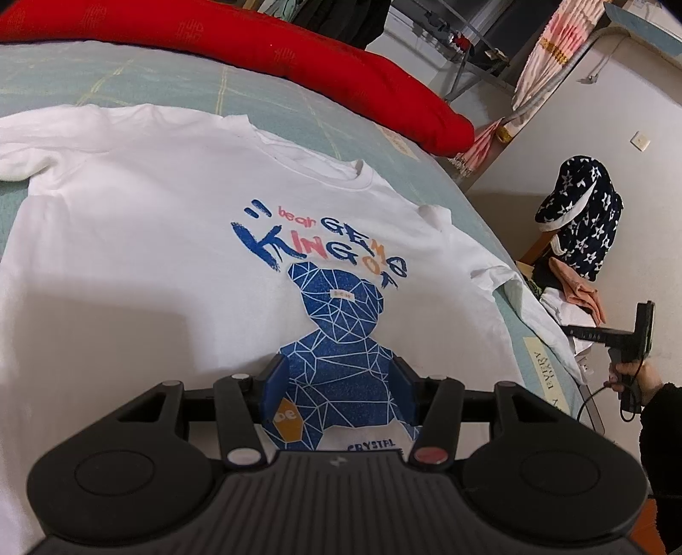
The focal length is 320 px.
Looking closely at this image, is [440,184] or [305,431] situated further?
[440,184]

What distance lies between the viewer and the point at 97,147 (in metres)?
0.164

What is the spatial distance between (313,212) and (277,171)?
0.056 meters

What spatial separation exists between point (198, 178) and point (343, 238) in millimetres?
119

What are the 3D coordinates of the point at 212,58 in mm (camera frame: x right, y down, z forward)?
(-237, -432, 449)

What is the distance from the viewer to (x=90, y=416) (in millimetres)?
86

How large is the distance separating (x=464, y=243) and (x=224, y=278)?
345 millimetres

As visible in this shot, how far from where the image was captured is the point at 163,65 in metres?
0.340

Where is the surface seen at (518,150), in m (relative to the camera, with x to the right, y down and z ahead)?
(1.043, -0.793, 1.490)

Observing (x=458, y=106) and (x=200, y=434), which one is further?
(x=458, y=106)

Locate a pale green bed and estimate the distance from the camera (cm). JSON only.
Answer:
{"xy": [272, 106], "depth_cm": 39.8}

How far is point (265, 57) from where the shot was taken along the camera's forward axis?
0.480 metres

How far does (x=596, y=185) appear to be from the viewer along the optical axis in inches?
32.66

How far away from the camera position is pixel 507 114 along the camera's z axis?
1.610 meters

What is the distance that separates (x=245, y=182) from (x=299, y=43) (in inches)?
19.60

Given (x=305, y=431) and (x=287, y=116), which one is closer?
(x=305, y=431)

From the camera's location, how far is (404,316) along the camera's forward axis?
226 mm

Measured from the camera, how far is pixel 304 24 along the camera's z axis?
1062 millimetres

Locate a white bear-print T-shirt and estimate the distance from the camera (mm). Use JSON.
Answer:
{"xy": [140, 238], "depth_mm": 147}
